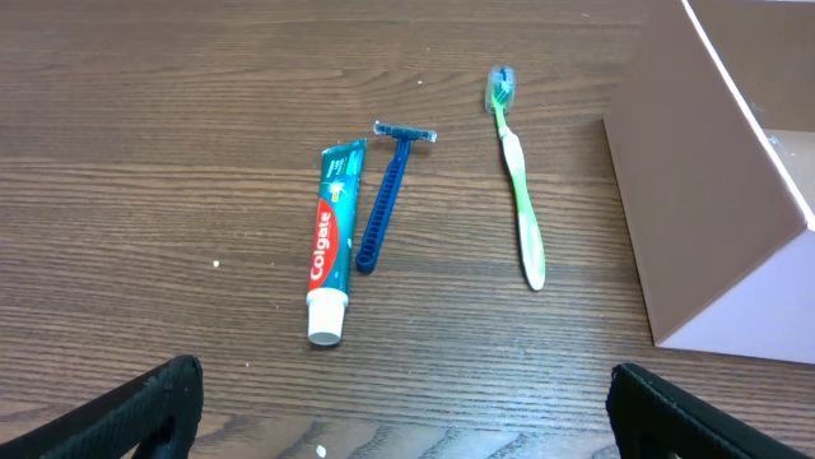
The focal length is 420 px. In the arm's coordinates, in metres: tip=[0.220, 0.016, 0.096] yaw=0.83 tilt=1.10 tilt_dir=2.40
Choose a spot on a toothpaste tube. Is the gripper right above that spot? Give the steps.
Toothpaste tube: at (329, 249)
Going straight down, the gripper lands at: (407, 454)
Gap right in the image: about -0.042 m
Gap up in the image: about 0.093 m
Image right, in the arm's axes = (cos(yaw), sin(yaw)) = (cos(0.83), sin(0.83)) = (0.675, 0.738)
Image up, in the arm's axes = (-sin(yaw), cos(yaw)) = (-0.738, 0.675)
Move = gap right * image right + gap up * image up = -0.042 * (0.675, 0.738) + 0.093 * (-0.738, 0.675) = (-0.097, 0.032) m
New position = tip + move = (0.220, 0.016) + (-0.097, 0.032) = (0.123, 0.048) m
Distance to move = sqrt((-0.097)^2 + 0.032^2) = 0.102 m
Lined up (within 0.02 m)? 0.102 >= 0.02, so no
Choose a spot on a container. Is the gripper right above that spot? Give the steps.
Container: at (713, 218)
Going straight down, the gripper lands at: (407, 454)
Gap right in the image: about 0.129 m
Gap up in the image: about 0.078 m
Image right, in the arm's axes = (cos(yaw), sin(yaw)) = (cos(0.83), sin(0.83)) = (0.675, 0.738)
Image up, in the arm's axes = (-sin(yaw), cos(yaw)) = (-0.738, 0.675)
Move = gap right * image right + gap up * image up = 0.129 * (0.675, 0.738) + 0.078 * (-0.738, 0.675) = (0.030, 0.148) m
New position = tip + move = (0.220, 0.016) + (0.030, 0.148) = (0.250, 0.164) m
Distance to move = sqrt(0.030^2 + 0.148^2) = 0.151 m
Lined up (within 0.02 m)? 0.151 >= 0.02, so no
